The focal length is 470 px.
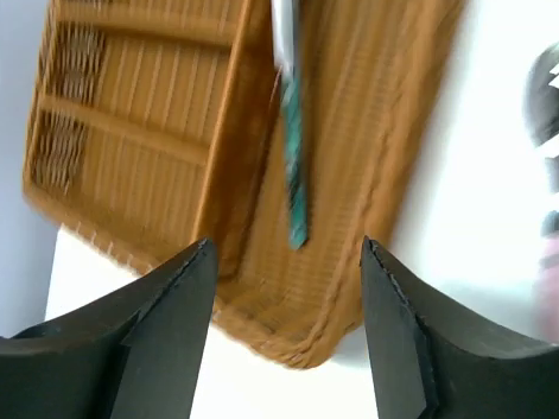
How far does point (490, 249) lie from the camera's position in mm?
258

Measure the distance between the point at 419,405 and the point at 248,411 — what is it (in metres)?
0.330

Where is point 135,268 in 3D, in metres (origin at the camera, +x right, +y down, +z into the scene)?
(-0.110, 0.046, 0.366)

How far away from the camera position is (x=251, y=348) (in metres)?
0.287

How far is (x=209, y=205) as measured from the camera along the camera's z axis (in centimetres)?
32.6

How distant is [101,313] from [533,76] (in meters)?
0.249

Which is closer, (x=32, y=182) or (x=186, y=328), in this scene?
(x=186, y=328)

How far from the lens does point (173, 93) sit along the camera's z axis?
0.420 m

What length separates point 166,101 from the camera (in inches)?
16.79

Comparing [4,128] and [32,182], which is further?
[4,128]

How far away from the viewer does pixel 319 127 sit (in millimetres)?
320

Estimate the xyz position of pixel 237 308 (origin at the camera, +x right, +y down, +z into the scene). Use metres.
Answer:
(-0.027, 0.066, 0.316)

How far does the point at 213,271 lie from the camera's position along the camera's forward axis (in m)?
0.142

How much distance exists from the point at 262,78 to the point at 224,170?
2.70 inches

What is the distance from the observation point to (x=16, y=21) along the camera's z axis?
51.8 cm

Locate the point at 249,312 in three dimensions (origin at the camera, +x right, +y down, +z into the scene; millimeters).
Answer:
(-19, 68, 312)

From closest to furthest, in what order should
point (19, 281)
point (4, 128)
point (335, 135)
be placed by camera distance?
point (335, 135), point (4, 128), point (19, 281)

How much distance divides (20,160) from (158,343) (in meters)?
0.549

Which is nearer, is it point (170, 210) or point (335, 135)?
point (335, 135)

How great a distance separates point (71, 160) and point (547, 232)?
45.7 cm

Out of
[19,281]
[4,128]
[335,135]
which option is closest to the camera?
[335,135]

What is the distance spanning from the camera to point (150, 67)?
0.442 meters

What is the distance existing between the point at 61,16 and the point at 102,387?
18.48 inches
